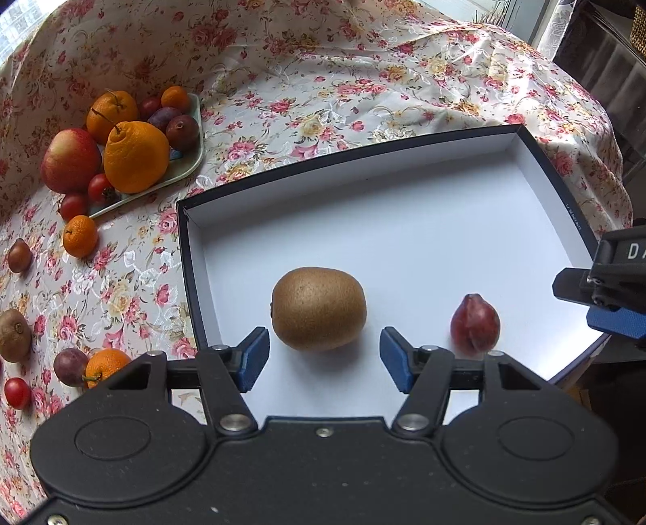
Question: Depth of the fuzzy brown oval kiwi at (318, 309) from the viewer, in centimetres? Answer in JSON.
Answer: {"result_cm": 15}

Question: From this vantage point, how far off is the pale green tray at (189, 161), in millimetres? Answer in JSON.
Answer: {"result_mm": 267}

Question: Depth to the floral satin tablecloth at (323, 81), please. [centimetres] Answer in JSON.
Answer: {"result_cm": 32}

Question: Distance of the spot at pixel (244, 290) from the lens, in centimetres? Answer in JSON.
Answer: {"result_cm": 22}

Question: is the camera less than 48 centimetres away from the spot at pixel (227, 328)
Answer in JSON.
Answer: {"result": true}

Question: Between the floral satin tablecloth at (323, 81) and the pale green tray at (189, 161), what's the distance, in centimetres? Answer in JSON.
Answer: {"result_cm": 19}

